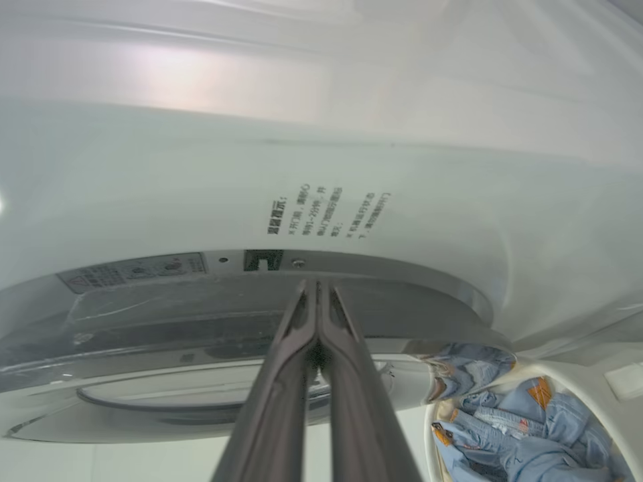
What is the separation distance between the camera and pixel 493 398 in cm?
45.2

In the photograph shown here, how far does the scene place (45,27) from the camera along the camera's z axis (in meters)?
0.119

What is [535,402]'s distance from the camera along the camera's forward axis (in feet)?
1.374

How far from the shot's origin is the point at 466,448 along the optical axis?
423 millimetres

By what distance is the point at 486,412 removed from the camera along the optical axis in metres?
0.447

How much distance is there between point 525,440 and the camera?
40.3cm

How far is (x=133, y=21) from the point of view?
13.5 cm
